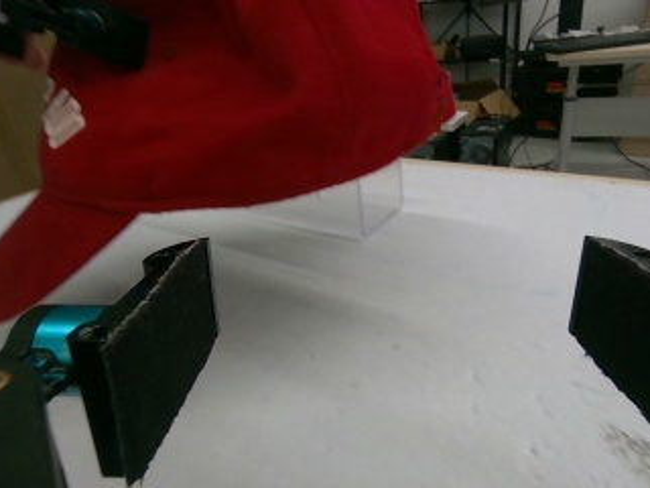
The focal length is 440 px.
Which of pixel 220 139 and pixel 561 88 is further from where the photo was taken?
pixel 561 88

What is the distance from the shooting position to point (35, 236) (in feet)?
0.694

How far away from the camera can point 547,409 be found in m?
0.181

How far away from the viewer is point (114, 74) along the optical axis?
22.3 cm

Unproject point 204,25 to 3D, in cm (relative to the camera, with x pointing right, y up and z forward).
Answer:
(-5.6, 10.1, 20.6)

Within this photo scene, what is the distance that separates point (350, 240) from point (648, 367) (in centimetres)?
27.0

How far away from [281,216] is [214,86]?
0.675 ft

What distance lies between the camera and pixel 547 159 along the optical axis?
2205mm

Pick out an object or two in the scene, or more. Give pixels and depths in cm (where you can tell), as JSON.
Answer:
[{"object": "clear plastic stand", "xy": [380, 210]}, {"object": "cap", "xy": [242, 92], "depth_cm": 18.6}]

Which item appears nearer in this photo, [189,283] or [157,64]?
[189,283]

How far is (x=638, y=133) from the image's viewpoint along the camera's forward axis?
1.611 m

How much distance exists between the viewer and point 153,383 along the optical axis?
7.5cm

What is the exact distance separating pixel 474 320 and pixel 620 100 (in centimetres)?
178.2

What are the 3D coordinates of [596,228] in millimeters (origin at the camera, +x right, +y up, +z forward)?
(197, 11, 310)

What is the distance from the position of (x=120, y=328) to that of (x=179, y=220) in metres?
0.373

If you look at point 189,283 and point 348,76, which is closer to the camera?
point 189,283

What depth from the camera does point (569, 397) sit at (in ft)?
0.607

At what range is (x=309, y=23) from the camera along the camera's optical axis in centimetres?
17.1
